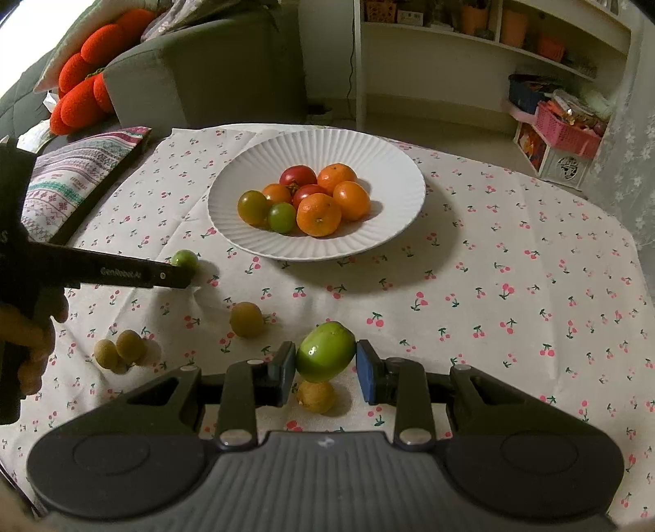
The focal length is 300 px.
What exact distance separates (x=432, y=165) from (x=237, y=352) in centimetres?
31.5

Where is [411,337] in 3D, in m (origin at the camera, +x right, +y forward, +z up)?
(0.066, 0.223, -0.046)

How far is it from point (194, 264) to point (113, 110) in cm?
55.8

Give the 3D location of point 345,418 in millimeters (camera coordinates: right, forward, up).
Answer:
(14, 190, -95)

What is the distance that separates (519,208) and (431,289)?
0.180 m

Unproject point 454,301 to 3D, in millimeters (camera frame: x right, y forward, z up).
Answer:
(109, 240, -20)

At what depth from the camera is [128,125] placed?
18.47 inches

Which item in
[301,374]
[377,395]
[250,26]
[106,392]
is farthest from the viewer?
[250,26]

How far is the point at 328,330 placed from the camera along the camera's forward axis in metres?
0.138

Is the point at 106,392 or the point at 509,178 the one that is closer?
the point at 106,392

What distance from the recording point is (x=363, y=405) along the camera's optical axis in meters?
0.195

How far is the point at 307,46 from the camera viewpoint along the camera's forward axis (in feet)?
3.136

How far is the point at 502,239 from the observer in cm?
27.9

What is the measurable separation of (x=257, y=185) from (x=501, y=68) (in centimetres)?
126.5

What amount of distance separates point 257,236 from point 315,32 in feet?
3.704

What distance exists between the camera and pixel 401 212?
252mm

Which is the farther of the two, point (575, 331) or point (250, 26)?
point (250, 26)

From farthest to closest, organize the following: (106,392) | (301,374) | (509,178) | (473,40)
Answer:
(473,40) > (509,178) > (106,392) > (301,374)

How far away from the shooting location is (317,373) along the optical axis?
0.132 m

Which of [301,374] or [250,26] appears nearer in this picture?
[301,374]

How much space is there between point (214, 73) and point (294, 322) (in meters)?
0.544

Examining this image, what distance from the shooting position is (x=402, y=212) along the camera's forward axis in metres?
0.252

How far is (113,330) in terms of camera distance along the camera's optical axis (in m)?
0.240
